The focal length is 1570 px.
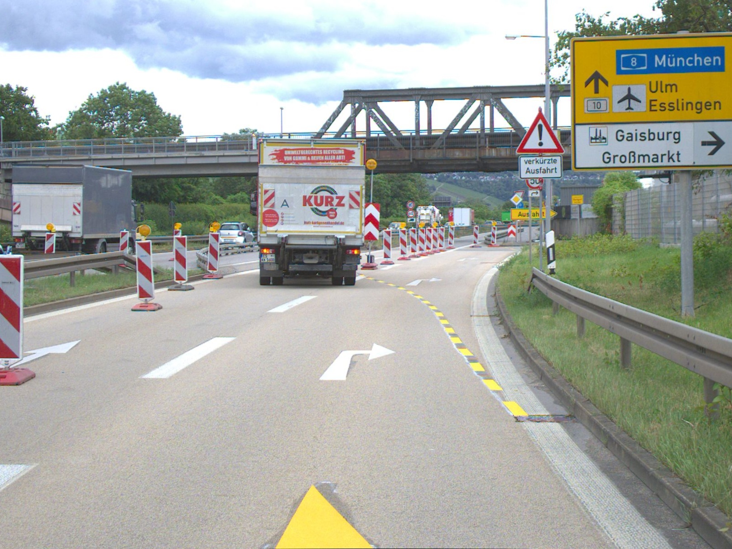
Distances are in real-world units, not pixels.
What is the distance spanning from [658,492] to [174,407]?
5469 mm

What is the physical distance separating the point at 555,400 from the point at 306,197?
2256 centimetres

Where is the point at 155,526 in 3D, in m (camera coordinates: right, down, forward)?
(-1.11, 1.32, 8.31)

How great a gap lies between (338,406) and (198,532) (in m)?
5.72

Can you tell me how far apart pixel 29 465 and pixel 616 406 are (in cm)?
460

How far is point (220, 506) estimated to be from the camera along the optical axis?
29.4 feet

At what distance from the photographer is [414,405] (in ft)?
45.9

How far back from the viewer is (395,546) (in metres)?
7.87

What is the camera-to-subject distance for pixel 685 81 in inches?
915

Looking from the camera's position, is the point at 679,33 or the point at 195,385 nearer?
the point at 195,385

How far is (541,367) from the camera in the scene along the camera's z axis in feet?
58.1

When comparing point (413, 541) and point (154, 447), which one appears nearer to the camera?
point (413, 541)

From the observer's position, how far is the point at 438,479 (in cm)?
992

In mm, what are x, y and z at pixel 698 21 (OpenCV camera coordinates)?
(5821, -4395, 27364)

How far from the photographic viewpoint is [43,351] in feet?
63.7

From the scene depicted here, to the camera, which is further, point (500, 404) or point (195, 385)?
point (195, 385)

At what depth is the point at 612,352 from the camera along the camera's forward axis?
16815 millimetres

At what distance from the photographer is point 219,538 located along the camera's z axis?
8.02 metres

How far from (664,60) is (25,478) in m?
15.5

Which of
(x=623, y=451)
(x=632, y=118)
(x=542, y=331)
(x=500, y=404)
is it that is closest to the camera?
(x=623, y=451)

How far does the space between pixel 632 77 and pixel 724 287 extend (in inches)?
163

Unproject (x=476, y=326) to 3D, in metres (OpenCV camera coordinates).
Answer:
(1.74, 0.81, 24.59)

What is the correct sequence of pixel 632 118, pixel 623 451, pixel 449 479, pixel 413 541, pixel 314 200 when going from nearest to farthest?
pixel 413 541 < pixel 449 479 < pixel 623 451 < pixel 632 118 < pixel 314 200
